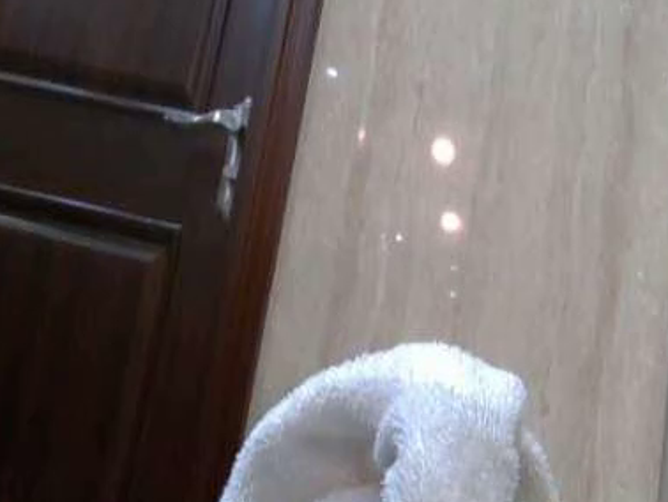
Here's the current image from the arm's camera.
the spot at pixel <652, 294> depth value ... 67.0cm
nearer item, the spot at pixel <584, 124> vs the spot at pixel <4, 449> ... the spot at pixel <584, 124>
more distant of the spot at pixel <326, 92> / the spot at pixel <336, 437> ... the spot at pixel <326, 92>
camera-to-spot at pixel <193, 379> distance ... 86.0cm
est. distance the spot at pixel <281, 315> to the spot at pixel <4, 449> ... 46.8cm
distance from the spot at pixel <584, 124> to the spot at pixel <193, 379> ... 61.0cm
the spot at pixel <281, 315> depth from viewpoint ... 75.2cm
